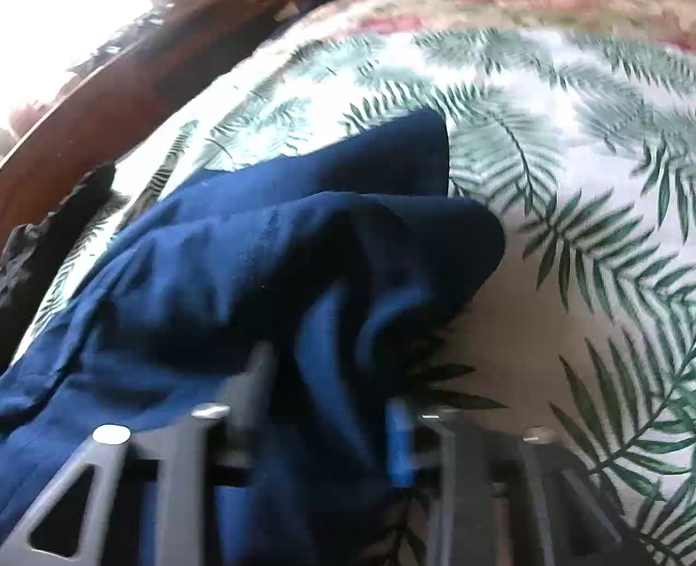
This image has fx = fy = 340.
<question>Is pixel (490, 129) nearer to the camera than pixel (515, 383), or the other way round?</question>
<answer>pixel (515, 383)</answer>
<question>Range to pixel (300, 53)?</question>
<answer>44.8cm</answer>
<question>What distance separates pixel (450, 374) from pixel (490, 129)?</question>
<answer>17.9cm</answer>
